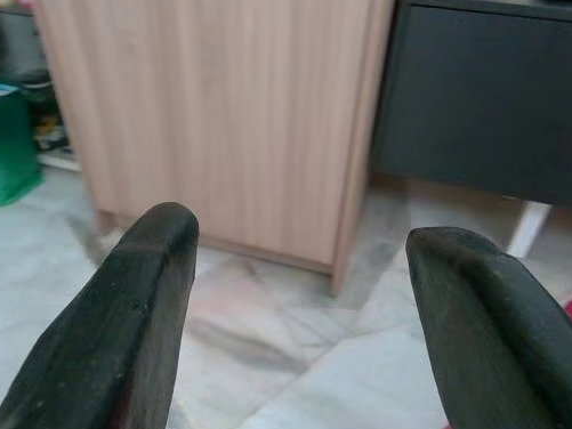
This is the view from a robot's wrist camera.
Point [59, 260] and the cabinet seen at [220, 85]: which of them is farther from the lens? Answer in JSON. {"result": "point [59, 260]"}
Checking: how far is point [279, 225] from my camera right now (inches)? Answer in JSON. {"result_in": 35.1}
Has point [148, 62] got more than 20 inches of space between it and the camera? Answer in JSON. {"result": true}
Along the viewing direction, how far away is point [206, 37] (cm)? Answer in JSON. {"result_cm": 69.9}
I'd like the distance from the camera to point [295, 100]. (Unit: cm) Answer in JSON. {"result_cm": 72.5}
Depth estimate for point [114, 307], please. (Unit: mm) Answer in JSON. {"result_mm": 62}
